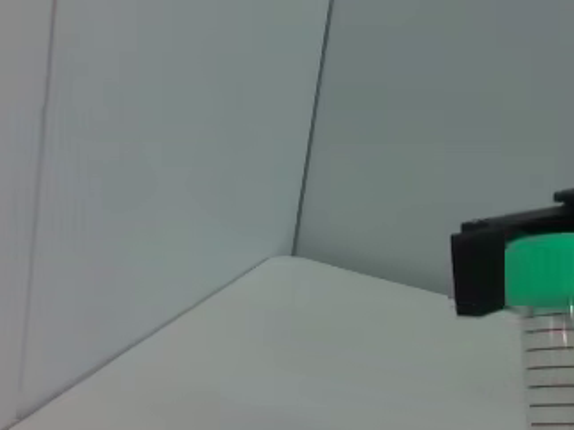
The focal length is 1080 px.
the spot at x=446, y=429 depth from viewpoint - 634 mm.
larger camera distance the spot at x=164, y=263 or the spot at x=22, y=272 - The spot at x=164, y=263.
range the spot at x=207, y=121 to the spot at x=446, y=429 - 239 mm.
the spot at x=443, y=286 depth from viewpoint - 859 mm.
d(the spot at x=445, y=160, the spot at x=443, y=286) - 102 mm.
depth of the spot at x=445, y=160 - 835 mm.
